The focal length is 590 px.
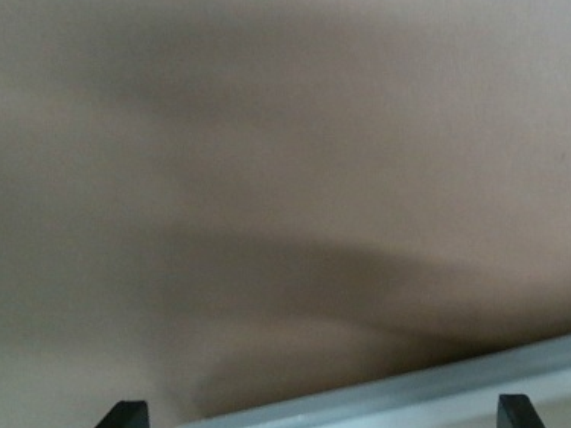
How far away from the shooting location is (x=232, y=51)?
0.186m

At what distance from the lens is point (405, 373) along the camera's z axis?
9.01 inches

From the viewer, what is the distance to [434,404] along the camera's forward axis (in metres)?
0.205

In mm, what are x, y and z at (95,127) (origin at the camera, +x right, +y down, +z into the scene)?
(-63, -29, 206)

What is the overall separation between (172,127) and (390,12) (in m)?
0.080

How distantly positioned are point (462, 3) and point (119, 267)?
153 millimetres

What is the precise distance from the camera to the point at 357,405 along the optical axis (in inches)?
8.49

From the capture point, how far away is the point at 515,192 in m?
0.190

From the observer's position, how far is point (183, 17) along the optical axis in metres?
0.184

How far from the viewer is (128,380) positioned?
0.834ft

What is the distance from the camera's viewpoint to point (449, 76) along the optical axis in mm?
177

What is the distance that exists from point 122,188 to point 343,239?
0.260 ft

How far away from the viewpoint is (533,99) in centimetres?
17.5

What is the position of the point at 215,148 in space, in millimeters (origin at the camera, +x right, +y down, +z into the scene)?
(-23, -22, 202)

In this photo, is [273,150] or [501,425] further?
[273,150]

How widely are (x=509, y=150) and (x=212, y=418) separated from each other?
6.41 inches

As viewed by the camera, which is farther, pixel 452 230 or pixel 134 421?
pixel 452 230

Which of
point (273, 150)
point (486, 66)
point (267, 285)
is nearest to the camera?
point (486, 66)

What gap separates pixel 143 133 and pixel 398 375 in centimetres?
12.6

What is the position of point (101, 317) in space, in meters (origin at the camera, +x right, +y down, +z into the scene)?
(-0.070, 0.040, 0.242)

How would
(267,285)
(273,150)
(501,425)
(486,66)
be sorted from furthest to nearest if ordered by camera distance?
(267,285), (273,150), (486,66), (501,425)

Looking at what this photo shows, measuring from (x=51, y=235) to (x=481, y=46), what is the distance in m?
0.166

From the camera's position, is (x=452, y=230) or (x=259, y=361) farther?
(x=259, y=361)
